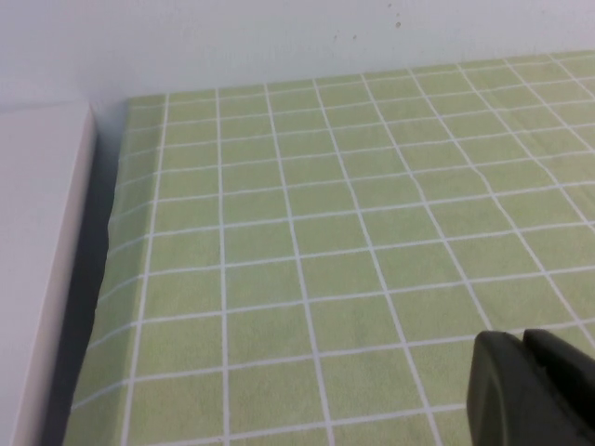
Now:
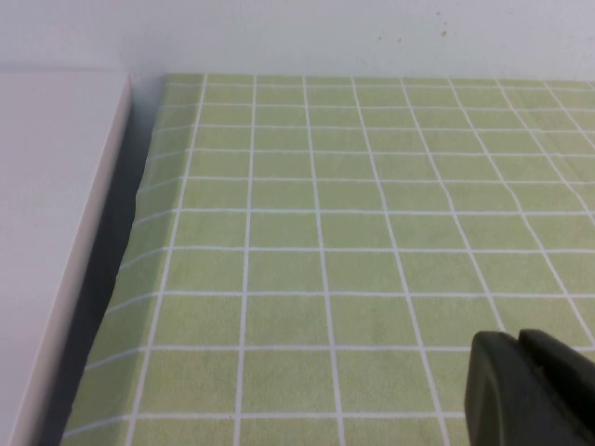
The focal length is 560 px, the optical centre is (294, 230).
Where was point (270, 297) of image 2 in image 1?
[249, 313]
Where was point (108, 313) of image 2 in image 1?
[89, 349]
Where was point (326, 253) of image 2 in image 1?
[302, 260]
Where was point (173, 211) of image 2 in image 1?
[145, 237]
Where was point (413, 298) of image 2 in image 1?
[392, 295]
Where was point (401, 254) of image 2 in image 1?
[376, 251]
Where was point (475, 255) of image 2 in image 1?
[450, 243]
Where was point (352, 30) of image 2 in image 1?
[307, 32]
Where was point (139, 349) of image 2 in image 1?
[123, 383]
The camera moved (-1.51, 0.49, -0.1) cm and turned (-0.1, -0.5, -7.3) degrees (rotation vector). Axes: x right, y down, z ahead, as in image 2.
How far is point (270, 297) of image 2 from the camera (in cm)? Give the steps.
Match in image 1: (249, 313)
Lens distortion: small
Without the rotation = (249, 313) rotated by (0.1, 0.5, 7.3) degrees = (244, 306)
Parallax in x = 244 - 270 = -26 px
Pixels from centre = 244 - 294 = -50 px
Depth = (focal length * move right - pixels from centre * move ahead) / parallax = (560 * (-1.51) - (-50) * (-0.1)) / (-26) = (-845.6 - 5) / (-26) = -850.6 / (-26) = 32.7 cm
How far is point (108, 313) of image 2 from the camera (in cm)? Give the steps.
Match in image 1: (89, 349)
Lens distortion: small
Without the rotation = (89, 349) rotated by (0.1, 0.5, 7.3) degrees = (81, 321)
Parallax in x = 81 - 108 = -27 px
Pixels from centre = 81 - 294 = -213 px
Depth = (focal length * move right - pixels from centre * move ahead) / parallax = (560 * (-1.51) - (-213) * (-0.1)) / (-27) = (-845.6 - 21.3) / (-27) = -866.9 / (-27) = 32.1 cm
